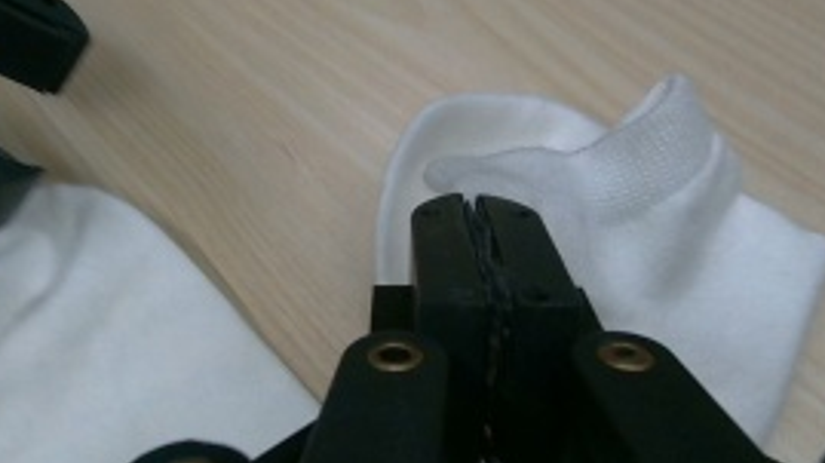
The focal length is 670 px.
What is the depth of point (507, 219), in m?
0.101
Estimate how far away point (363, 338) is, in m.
0.074
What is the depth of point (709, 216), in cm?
16.1
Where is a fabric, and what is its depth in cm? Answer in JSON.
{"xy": [697, 268], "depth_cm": 15.5}
